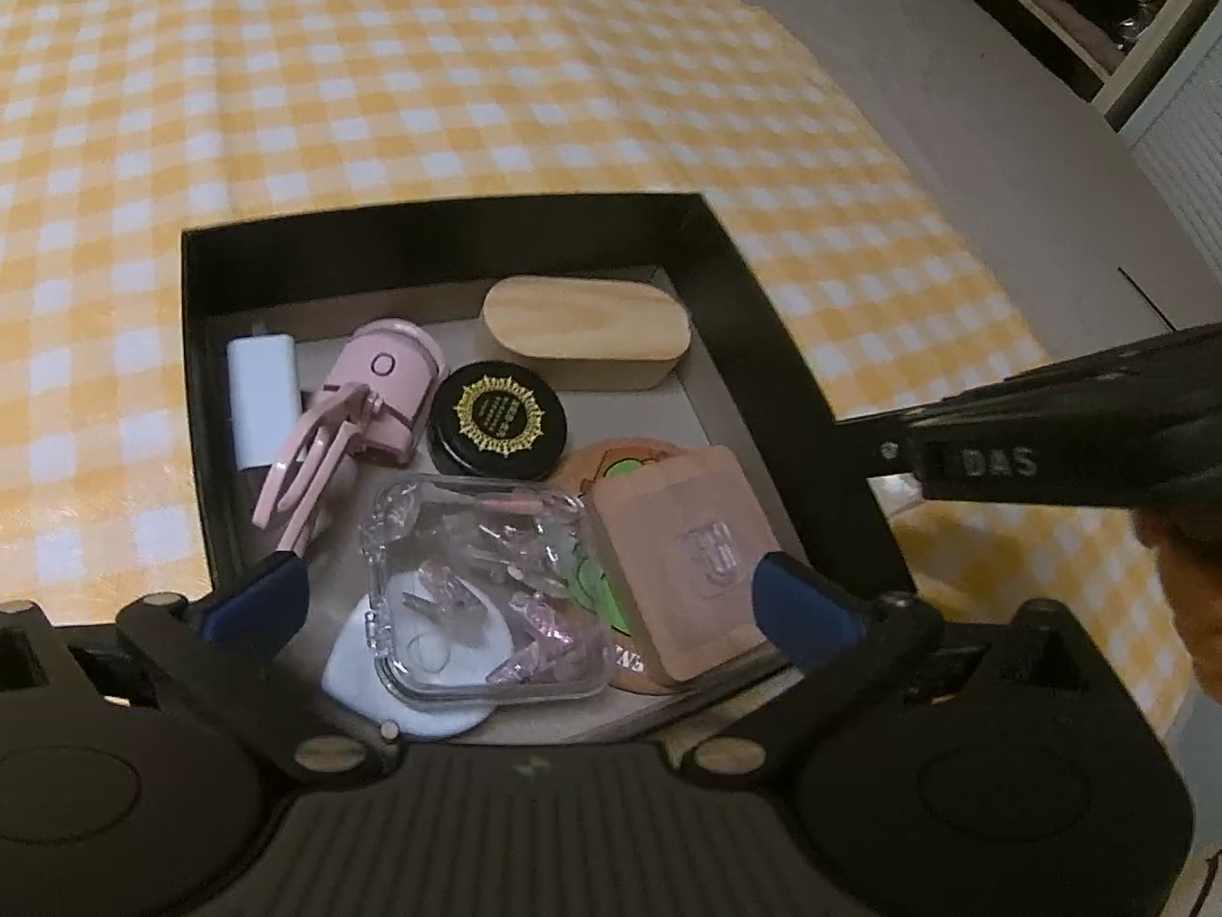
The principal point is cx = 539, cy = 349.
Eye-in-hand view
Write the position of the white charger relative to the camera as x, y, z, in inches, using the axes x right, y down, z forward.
(-3.3, 0.1, 7.8)
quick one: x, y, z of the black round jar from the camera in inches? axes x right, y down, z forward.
(-0.4, 0.2, 9.3)
